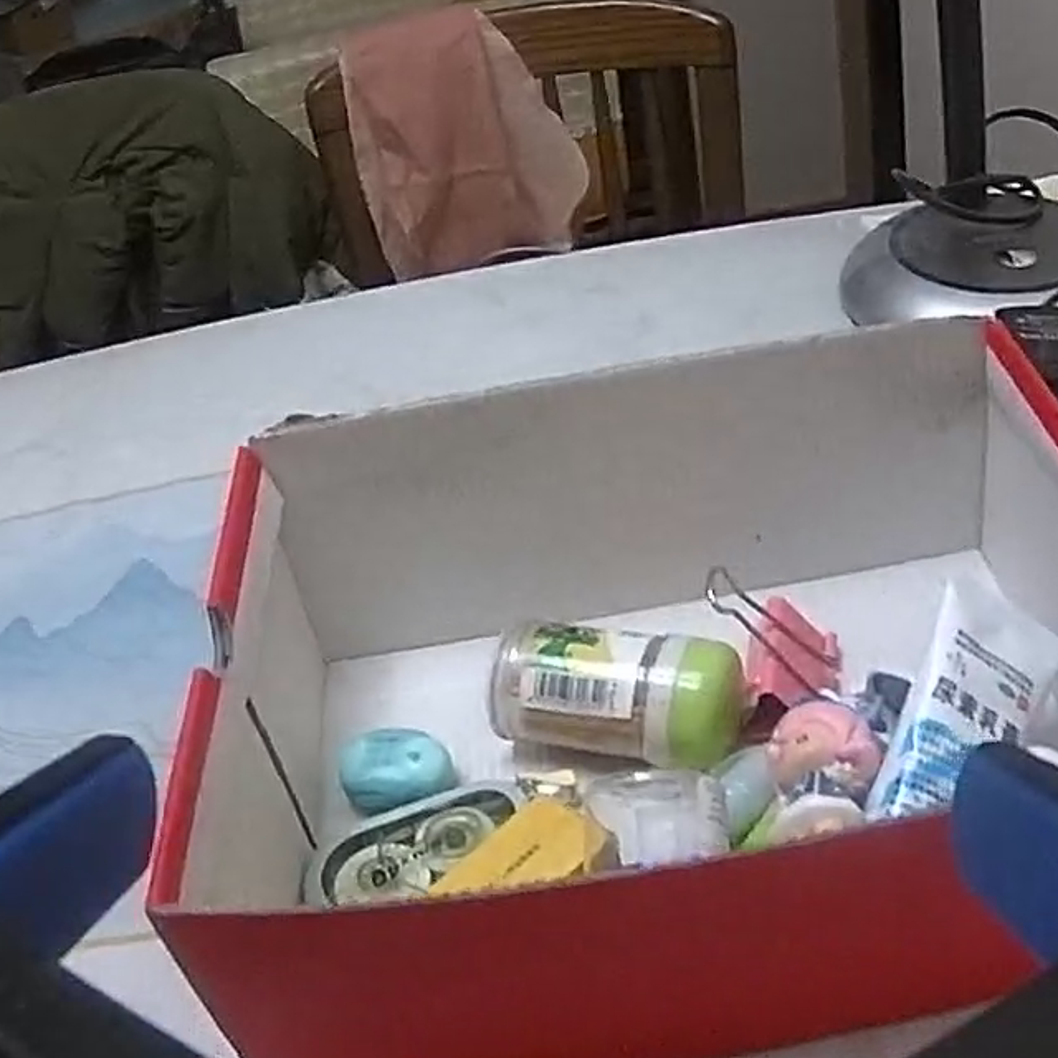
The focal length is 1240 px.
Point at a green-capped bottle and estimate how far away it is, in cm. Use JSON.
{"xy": [614, 693], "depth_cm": 39.7}
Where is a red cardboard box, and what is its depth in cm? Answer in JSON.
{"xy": [589, 974], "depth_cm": 28.2}
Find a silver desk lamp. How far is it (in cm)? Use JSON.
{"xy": [994, 263], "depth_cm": 62.3}
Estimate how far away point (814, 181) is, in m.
2.385
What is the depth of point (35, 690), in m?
0.500
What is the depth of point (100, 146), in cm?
133.3
